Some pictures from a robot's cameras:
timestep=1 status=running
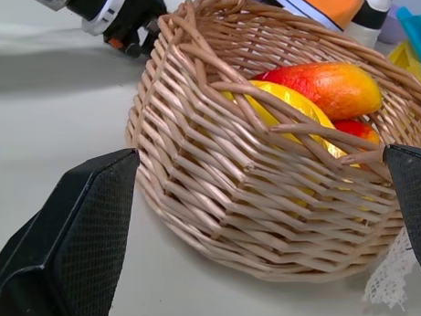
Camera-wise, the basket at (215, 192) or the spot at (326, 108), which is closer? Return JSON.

{"result": "basket at (215, 192)"}

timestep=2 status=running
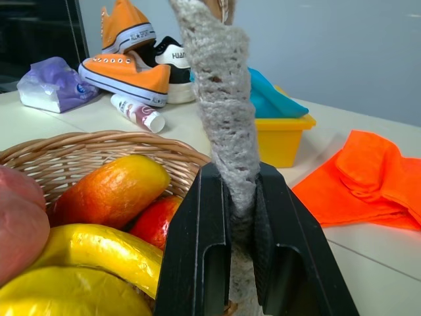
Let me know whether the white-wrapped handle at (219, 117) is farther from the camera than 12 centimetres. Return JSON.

{"result": false}

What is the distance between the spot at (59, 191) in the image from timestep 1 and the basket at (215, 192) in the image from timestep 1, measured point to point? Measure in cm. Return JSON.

{"result_cm": 11.5}

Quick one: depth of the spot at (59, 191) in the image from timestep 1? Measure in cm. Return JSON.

{"result_cm": 7.1}

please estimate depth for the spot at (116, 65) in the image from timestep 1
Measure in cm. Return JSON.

{"result_cm": 36.2}

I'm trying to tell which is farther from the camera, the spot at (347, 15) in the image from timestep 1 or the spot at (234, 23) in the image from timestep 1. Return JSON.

{"result": "spot at (347, 15) in the image from timestep 1"}

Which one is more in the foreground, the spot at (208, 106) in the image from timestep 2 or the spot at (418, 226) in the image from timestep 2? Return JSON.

{"result": "spot at (208, 106) in the image from timestep 2"}

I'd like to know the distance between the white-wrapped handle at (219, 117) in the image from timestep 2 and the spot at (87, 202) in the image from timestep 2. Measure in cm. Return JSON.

{"result_cm": 16.5}

